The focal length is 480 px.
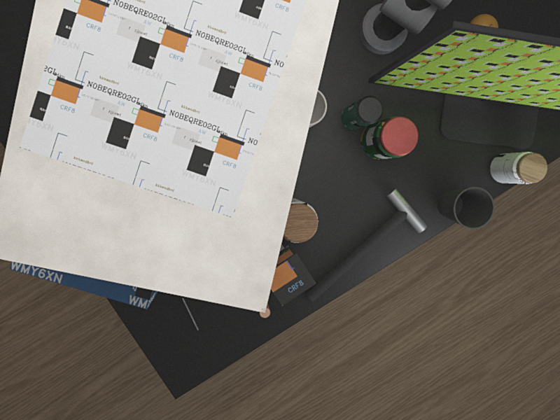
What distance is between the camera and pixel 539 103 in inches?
37.86

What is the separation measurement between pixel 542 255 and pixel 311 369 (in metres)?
1.049

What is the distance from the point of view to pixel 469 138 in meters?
1.056

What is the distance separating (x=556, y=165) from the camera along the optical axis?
6.359 ft

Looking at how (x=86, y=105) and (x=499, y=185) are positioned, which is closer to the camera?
(x=86, y=105)

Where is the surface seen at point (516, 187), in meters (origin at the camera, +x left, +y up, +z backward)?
(-0.950, 0.089, -1.929)

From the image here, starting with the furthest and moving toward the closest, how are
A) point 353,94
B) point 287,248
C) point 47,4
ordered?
point 353,94
point 287,248
point 47,4

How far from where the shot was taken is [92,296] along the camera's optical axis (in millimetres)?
1797

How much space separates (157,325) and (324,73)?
0.646 m

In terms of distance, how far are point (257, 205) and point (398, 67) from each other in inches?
18.38

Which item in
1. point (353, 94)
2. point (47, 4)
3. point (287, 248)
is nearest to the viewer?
point (47, 4)

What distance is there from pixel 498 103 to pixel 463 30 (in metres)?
0.524

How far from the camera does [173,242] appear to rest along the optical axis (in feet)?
1.547

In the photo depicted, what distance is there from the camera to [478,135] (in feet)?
3.470

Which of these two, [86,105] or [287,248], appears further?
[287,248]

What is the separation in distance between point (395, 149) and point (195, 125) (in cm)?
53.8

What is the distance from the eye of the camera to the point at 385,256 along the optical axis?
1069 millimetres

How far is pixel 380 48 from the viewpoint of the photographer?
3.273ft

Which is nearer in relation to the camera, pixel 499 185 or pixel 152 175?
pixel 152 175

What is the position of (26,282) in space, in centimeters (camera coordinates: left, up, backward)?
(93.4, -26.7, -177.0)

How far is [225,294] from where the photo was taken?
18.93 inches

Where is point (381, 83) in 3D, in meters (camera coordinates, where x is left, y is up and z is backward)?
(-0.201, 0.250, -0.951)

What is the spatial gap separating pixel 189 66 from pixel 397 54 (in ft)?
2.293
